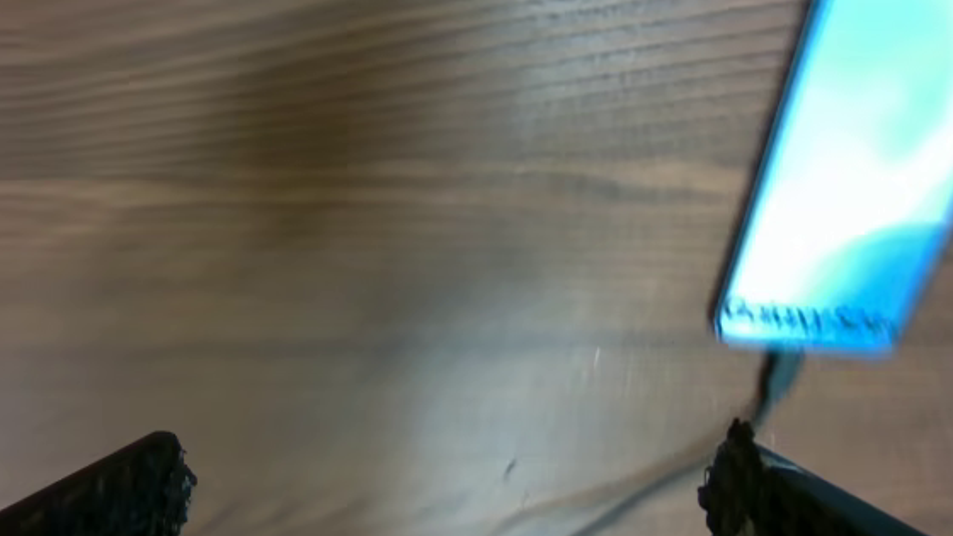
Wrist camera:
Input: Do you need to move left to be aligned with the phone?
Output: Nope.
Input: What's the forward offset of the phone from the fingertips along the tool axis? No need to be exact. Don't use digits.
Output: One hundred twenty-four millimetres.
